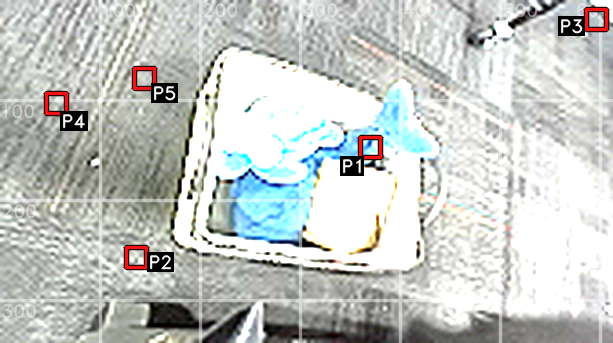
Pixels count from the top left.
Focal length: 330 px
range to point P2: 53.4 cm
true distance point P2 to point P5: 31.1 cm
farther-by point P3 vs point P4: 79.8 cm
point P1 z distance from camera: 60.7 cm
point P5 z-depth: 57.8 cm
